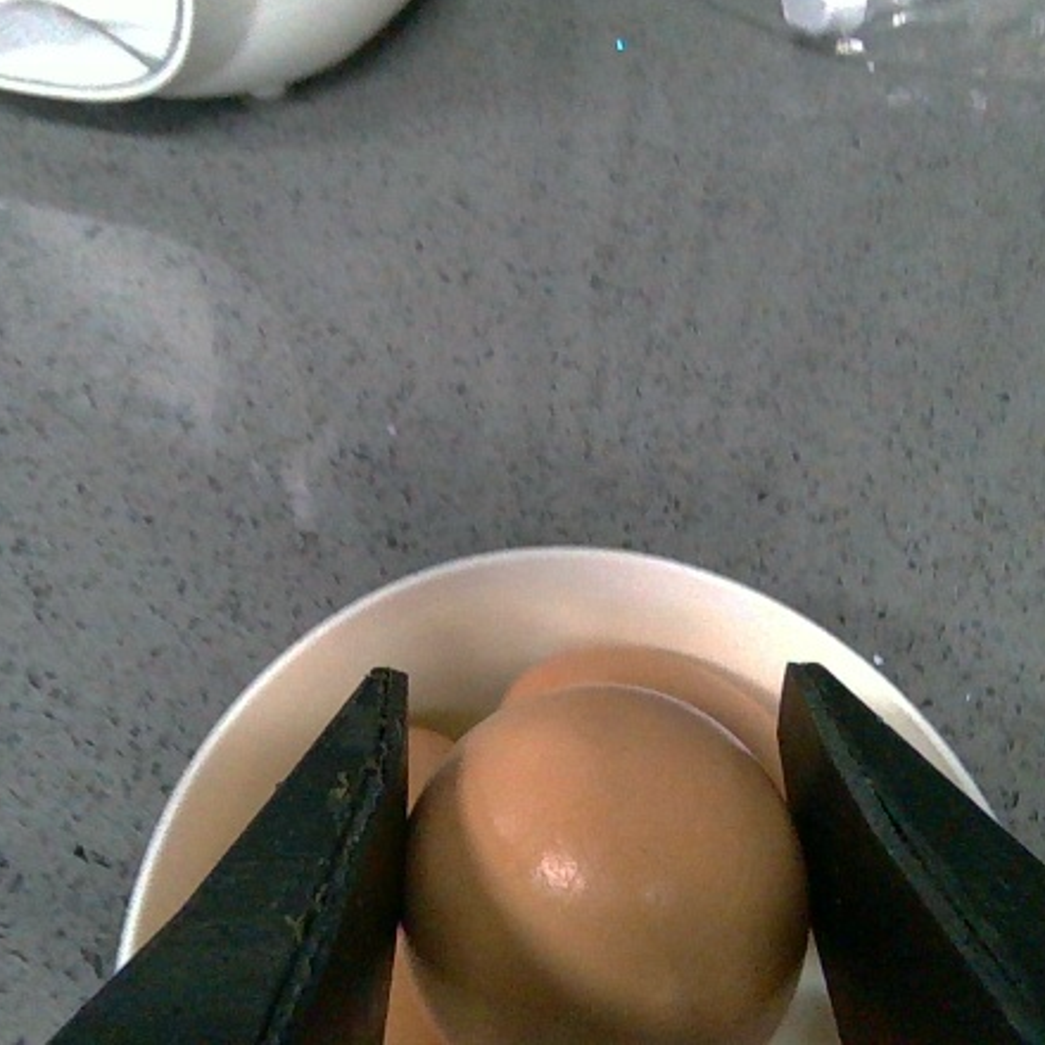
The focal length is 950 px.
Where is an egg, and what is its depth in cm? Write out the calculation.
Pixel: (606, 872)
Edges: (407, 865), (801, 865)
Size in pixels = 801 - 407 = 394 px
Actual size ≈ 3.6 cm
Depth = focal length * actual size / size in pixels = 950 * 3.6 / 394 = 8.7 cm
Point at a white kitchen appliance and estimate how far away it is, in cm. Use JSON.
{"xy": [70, 1], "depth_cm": 25.1}
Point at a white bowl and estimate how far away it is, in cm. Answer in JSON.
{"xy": [464, 623], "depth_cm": 15.0}
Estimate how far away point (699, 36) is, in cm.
33.3
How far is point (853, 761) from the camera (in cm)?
8.0
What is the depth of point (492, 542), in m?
0.211
